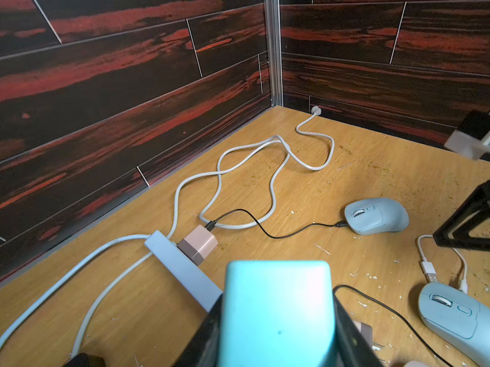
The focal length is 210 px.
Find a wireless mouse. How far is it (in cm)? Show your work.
Pixel: (376, 216)
Opposite edges: (374, 198), (378, 233)
Size in pixels = √((378 − 374)² + (233 − 198)²) = 35 px
Physical size ≈ 5.5 cm
Distance = focal length × physical size ÷ size in pixels = 210 × 5.5 ÷ 35 = 33.0 cm
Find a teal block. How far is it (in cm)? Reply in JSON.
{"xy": [277, 314], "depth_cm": 6.7}
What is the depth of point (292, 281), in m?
0.072
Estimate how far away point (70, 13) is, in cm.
30.2
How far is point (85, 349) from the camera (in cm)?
26.4
